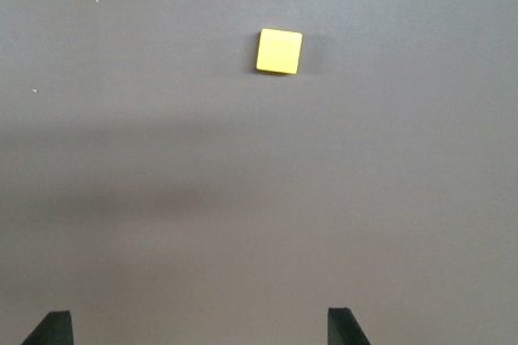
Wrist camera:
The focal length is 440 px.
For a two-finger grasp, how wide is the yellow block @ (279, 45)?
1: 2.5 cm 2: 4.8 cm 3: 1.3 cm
2: 4.8 cm
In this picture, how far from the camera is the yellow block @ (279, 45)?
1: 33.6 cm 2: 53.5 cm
2: 53.5 cm
